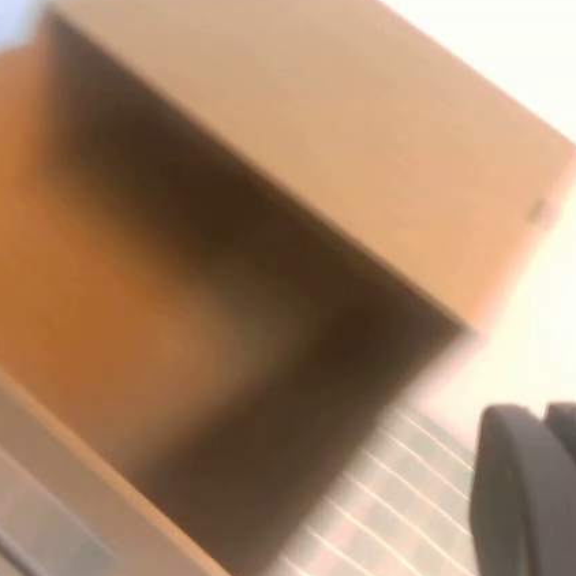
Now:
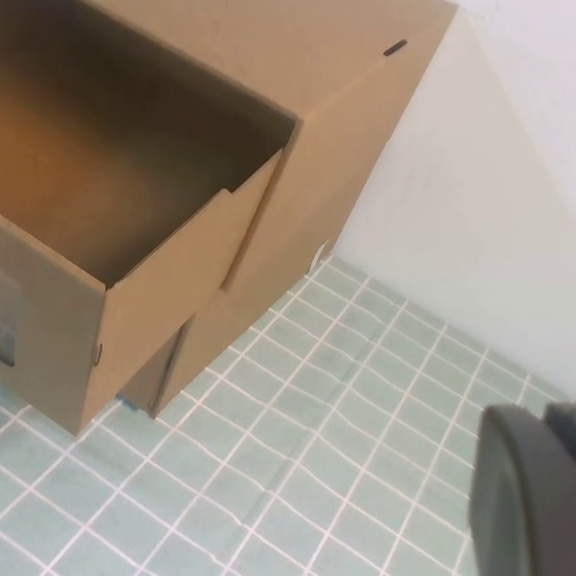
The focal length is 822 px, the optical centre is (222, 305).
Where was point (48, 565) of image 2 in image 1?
out of view
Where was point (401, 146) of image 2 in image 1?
hidden
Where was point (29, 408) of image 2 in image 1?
out of view
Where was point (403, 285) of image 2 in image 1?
[449, 424]
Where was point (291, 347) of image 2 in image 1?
[336, 501]
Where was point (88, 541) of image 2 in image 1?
out of view
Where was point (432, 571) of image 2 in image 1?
out of view
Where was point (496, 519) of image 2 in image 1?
on the gripper
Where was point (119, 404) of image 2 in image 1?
hidden
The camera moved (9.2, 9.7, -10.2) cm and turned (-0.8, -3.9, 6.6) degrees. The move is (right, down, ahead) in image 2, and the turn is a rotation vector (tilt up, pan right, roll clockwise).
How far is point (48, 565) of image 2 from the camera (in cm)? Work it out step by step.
Same point in image 1: out of view, so can't triangulate
Depth by eye ≈ 53.6 cm
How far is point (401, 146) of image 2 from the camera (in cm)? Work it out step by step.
Same point in image 1: hidden, so can't triangulate
Depth by eye ≈ 81.7 cm
